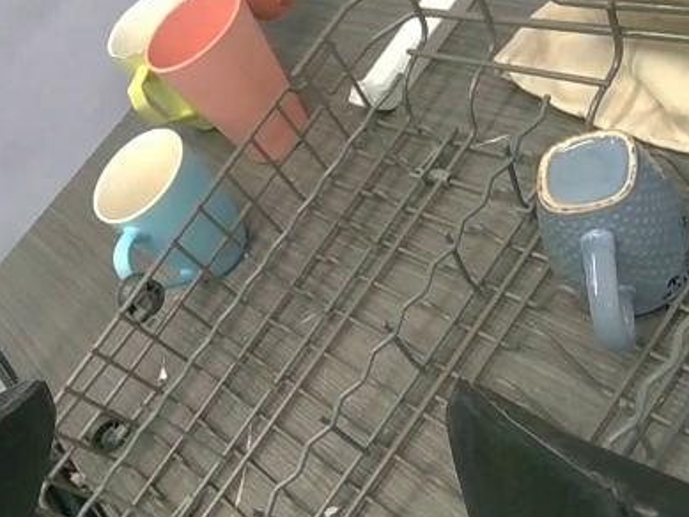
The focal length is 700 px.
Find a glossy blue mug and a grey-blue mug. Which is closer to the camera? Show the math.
Glossy blue mug: at (174, 183), depth ~ 47.4 cm
Grey-blue mug: at (619, 243), depth ~ 31.1 cm
Comparison: 31.1 < 47.4
Answer: grey-blue mug
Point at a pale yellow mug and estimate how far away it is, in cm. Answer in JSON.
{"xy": [163, 107], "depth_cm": 59.5}
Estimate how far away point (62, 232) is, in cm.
72.1
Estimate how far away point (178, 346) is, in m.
0.54
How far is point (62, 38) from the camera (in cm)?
75.6
